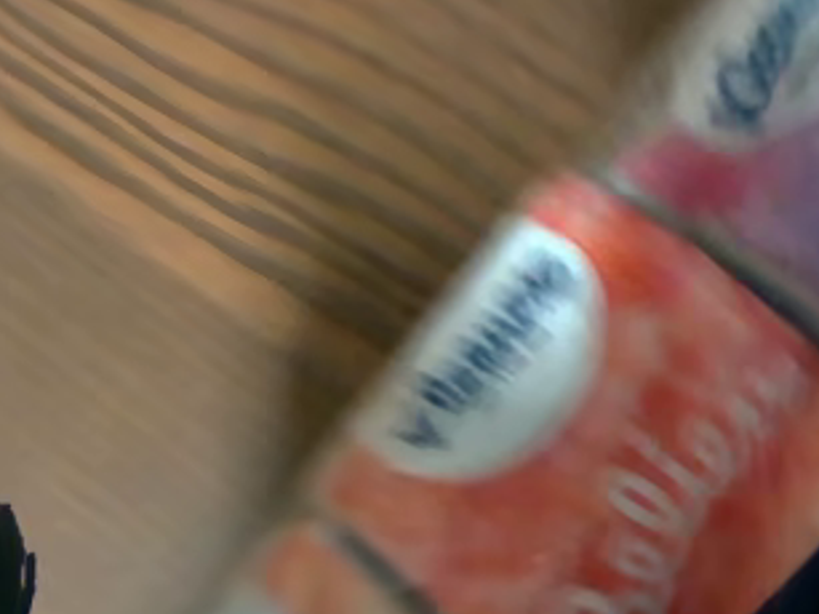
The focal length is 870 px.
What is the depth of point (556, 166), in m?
0.179
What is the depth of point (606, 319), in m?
0.108
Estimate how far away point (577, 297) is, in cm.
10.9
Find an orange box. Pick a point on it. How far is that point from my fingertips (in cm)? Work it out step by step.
Where the fingertips would meet: at (435, 556), depth ≈ 9.5 cm
Orange box: at (612, 452), depth ≈ 10.3 cm
Forward = object depth - fingertip depth = 10.3 - 9.5 = 0.8 cm
Right of the fingertips ≈ 2.1 cm
Down from the fingertips ≈ -1.0 cm
Straight-line distance = √(forward² + right² + down²) = √(0.8² + 2.1² + (-1.0)²) = 2.5 cm
